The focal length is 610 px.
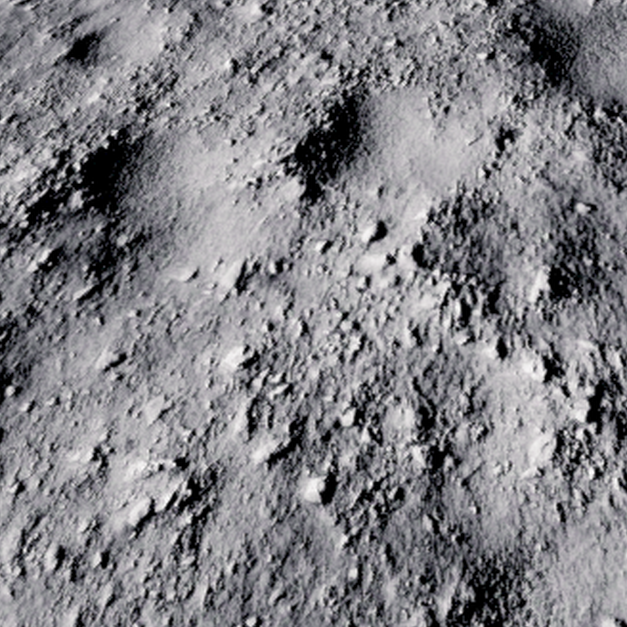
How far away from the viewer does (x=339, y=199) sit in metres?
2.45

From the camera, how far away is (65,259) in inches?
105

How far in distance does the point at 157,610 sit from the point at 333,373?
0.74m

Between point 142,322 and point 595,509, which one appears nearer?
point 595,509

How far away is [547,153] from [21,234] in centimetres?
222

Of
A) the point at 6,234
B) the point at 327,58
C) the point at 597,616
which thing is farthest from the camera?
the point at 327,58

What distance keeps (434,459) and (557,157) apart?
1.29m

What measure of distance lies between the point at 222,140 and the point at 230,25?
1.09 meters

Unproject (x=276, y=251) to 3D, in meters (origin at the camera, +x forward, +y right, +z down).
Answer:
(2.39, -0.13, -0.25)

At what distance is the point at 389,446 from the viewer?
1.81 meters

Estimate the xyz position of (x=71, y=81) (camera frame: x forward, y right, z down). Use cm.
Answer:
(360, -132, -132)

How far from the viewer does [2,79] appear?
149 inches

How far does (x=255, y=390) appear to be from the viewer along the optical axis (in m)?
2.05

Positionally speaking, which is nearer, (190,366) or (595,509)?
(595,509)

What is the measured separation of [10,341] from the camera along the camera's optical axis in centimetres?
247

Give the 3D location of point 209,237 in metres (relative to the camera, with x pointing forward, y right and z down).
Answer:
(2.54, -0.39, -0.31)

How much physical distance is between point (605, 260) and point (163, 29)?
302 centimetres

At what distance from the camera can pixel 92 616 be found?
1787 mm

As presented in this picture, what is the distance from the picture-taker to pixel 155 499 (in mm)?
1927

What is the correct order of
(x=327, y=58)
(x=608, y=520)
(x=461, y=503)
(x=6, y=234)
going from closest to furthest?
(x=608, y=520) → (x=461, y=503) → (x=6, y=234) → (x=327, y=58)

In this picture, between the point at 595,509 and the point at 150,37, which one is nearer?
the point at 595,509

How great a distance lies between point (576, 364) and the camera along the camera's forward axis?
175 cm

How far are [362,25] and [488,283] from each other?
6.29ft
